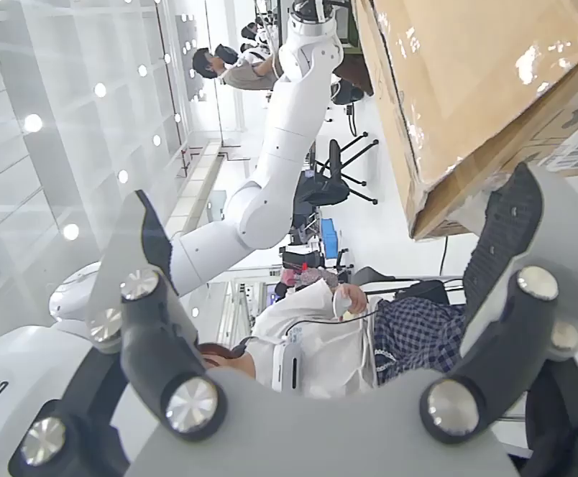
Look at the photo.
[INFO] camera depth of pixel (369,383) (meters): 1.03
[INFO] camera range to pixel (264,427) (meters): 0.06
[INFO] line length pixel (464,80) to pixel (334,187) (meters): 3.00
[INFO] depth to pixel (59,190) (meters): 4.97
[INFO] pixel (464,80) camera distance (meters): 0.15
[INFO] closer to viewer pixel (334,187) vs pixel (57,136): pixel (334,187)
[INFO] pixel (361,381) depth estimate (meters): 1.04
